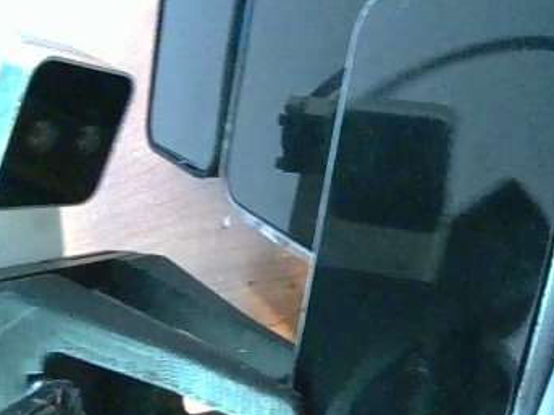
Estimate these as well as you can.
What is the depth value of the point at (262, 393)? It's about 13.9 cm away.
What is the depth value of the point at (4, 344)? It's about 15.1 cm away.
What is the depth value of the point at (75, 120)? It's about 17.9 cm away.
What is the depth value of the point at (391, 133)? It's about 11.4 cm away.
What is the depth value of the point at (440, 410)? It's about 10.4 cm away.
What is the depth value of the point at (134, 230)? It's about 32.0 cm away.
